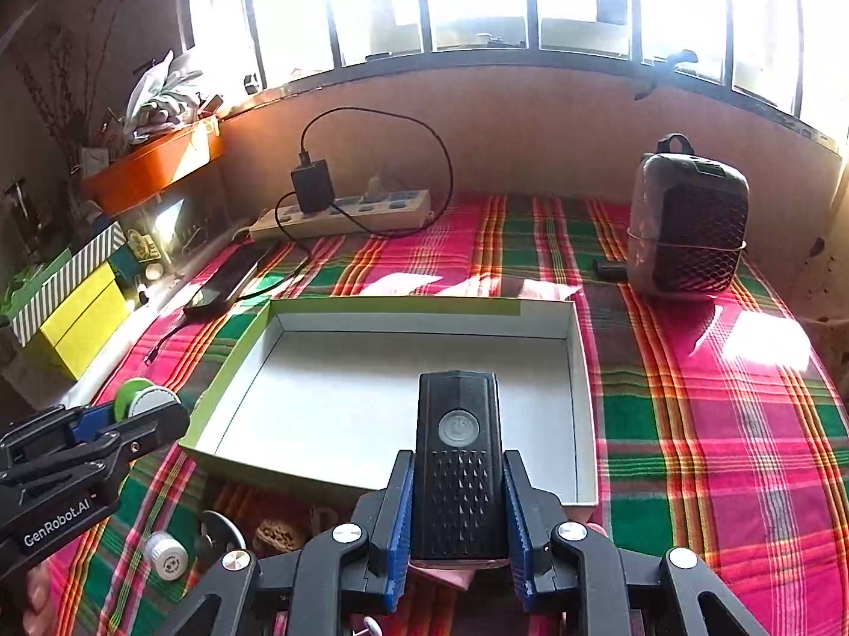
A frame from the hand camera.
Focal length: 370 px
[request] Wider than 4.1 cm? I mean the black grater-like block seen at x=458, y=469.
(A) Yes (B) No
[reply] (B)
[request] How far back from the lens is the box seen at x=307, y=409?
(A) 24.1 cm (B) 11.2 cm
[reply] (A)
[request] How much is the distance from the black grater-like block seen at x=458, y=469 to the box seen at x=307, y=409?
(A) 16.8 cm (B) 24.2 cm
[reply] (A)
